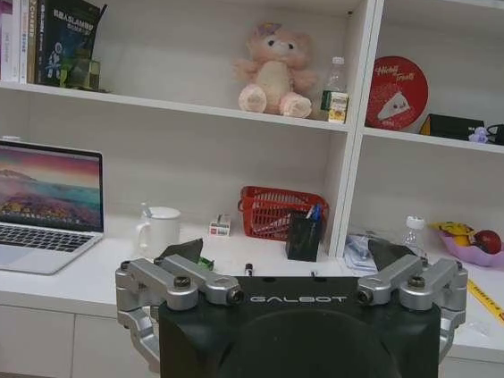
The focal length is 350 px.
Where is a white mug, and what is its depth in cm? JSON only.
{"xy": [159, 231], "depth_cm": 76.4}
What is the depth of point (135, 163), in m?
1.132
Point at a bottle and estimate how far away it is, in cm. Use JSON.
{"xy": [333, 101], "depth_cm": 91.6}
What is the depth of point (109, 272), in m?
0.679
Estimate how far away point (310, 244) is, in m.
0.864
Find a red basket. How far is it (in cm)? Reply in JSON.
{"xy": [266, 207], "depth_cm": 95.9}
